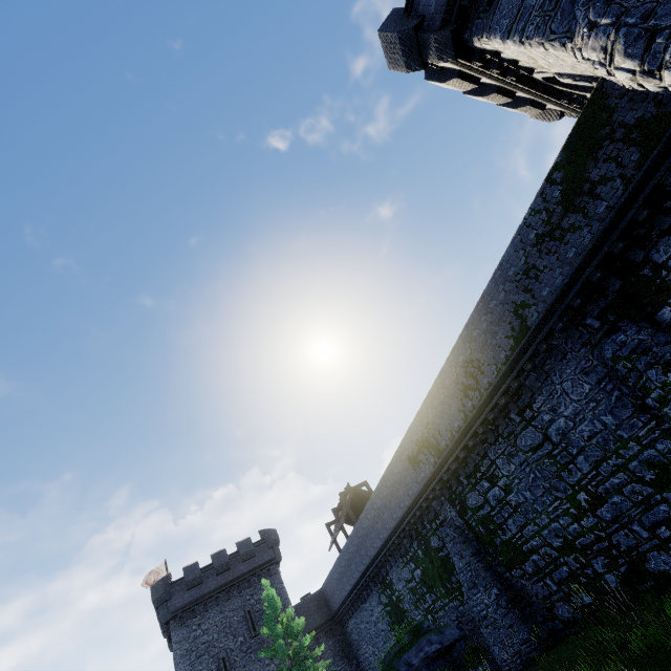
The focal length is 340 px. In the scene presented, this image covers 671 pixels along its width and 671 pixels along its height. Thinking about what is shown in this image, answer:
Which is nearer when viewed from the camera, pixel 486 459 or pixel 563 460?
pixel 563 460

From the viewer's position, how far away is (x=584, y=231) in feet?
35.3

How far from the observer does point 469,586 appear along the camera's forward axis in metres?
16.3

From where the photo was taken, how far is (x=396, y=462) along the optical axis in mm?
20844

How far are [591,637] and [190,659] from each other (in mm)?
30545

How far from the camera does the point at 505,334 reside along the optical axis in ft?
44.5

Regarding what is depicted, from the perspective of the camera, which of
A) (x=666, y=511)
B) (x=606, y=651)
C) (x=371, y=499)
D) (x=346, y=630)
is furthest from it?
(x=346, y=630)

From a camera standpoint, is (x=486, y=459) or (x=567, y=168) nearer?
(x=567, y=168)

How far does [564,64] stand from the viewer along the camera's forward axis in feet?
32.7

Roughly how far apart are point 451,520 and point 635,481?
31.8 ft

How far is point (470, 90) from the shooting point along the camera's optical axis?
15055 mm

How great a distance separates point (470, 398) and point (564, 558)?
6970mm

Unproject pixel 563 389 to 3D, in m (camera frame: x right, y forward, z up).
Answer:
(8.49, 12.48, -2.01)

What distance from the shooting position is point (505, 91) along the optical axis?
14367 millimetres

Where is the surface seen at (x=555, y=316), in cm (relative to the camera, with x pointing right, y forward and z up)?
(783, 1196, 69)

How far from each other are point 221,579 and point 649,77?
41262 mm

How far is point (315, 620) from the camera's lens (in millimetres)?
32938

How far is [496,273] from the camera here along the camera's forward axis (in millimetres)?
13500

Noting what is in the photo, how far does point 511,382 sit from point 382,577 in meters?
19.9

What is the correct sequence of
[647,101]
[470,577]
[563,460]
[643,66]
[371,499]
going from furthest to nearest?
[371,499], [470,577], [563,460], [647,101], [643,66]

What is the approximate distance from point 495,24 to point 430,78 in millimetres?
4525

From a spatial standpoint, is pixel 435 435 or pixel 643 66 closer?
pixel 643 66

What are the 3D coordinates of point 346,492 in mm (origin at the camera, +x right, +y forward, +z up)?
(992, 30219, -14118)
